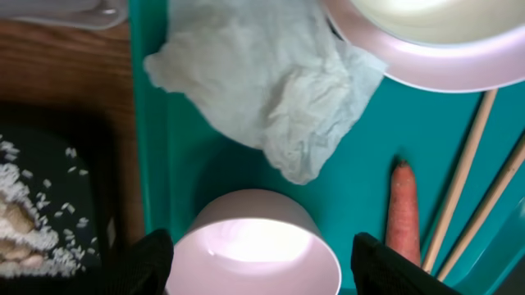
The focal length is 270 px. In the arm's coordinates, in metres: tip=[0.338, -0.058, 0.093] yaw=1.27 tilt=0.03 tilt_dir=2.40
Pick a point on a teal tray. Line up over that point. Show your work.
Teal tray: at (198, 166)
Where the gripper would land: (260, 156)
Error right in the image ≈ -0.045 m
Error up in the image ≈ -0.022 m
Image right, in the arm's axes = (cos(yaw), sin(yaw)) = (cos(1.27), sin(1.27)) = (0.296, 0.955)
Image up, in the arm's axes = (-sin(yaw), cos(yaw)) = (-0.955, 0.296)
Move = error right × image right + error up × image up = -0.045 × (0.296, 0.955) + (-0.022) × (-0.955, 0.296) = (0.008, -0.049) m
New position = tip + move = (0.338, -0.058) + (0.008, -0.049) = (0.346, -0.107) m
Length of the move = √(0.008² + (-0.049)²) = 0.050 m
Lined up before moving (within 0.02 m)? 0.050 ≥ 0.02, so no
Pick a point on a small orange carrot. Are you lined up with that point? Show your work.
Small orange carrot: at (404, 214)
Where the gripper would land: (260, 156)
Error right in the image ≈ 0.103 m
Error up in the image ≈ -0.052 m
Image right, in the arm's axes = (cos(yaw), sin(yaw)) = (cos(1.27), sin(1.27)) = (0.296, 0.955)
Image up, in the arm's axes = (-sin(yaw), cos(yaw)) = (-0.955, 0.296)
Move = error right × image right + error up × image up = 0.103 × (0.296, 0.955) + (-0.052) × (-0.955, 0.296) = (0.080, 0.083) m
New position = tip + move = (0.338, -0.058) + (0.080, 0.083) = (0.418, 0.025) m
Length of the move = √(0.080² + 0.083²) = 0.115 m
Lined up (within 0.02 m)? 0.115 ≥ 0.02, so no
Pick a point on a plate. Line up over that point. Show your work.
Plate: at (478, 66)
Where the gripper would land: (260, 156)
Error right in the image ≈ 0.123 m
Error up in the image ≈ 0.051 m
Image right, in the arm's axes = (cos(yaw), sin(yaw)) = (cos(1.27), sin(1.27)) = (0.296, 0.955)
Image up, in the arm's axes = (-sin(yaw), cos(yaw)) = (-0.955, 0.296)
Move = error right × image right + error up × image up = 0.123 × (0.296, 0.955) + 0.051 × (-0.955, 0.296) = (-0.012, 0.133) m
New position = tip + move = (0.338, -0.058) + (-0.012, 0.133) = (0.326, 0.075) m
Length of the move = √((-0.012)² + 0.133²) = 0.134 m
Lined up before moving (within 0.02 m)? 0.134 ≥ 0.02, so no
